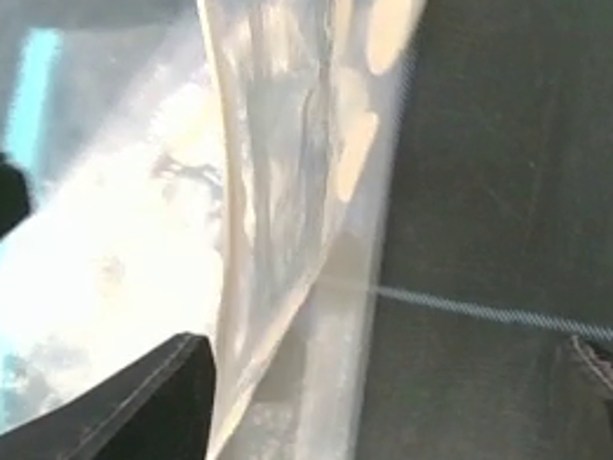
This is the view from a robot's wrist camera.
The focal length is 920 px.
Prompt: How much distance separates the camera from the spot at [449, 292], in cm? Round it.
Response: 29 centimeters.

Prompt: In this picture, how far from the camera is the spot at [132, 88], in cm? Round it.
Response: 37 centimeters.

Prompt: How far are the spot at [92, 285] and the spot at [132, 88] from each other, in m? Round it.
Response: 0.08 meters.

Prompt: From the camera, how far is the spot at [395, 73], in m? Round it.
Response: 0.31 meters.

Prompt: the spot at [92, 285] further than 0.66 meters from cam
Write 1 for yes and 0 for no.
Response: 0

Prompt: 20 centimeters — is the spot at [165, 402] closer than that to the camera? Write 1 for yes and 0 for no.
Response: 1

